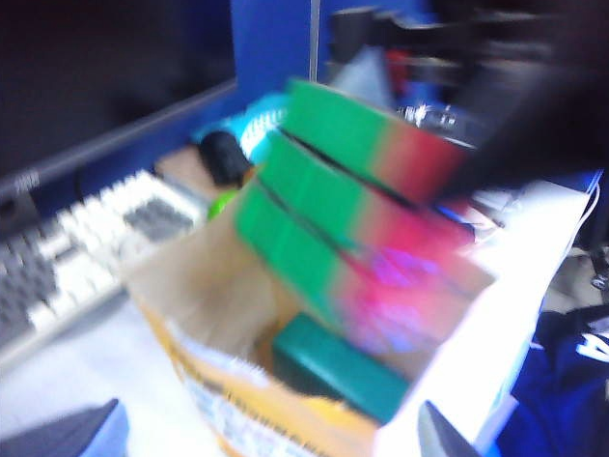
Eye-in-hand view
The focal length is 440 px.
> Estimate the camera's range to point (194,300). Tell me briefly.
Roughly 29.8 centimeters from the viewpoint.
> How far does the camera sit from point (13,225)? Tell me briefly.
55.7 centimeters or so.
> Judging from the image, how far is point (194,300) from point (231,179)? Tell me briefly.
38.2 centimeters
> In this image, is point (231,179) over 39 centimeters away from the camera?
Yes.
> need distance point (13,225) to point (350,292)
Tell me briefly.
About 57.1 centimeters, straight-line.
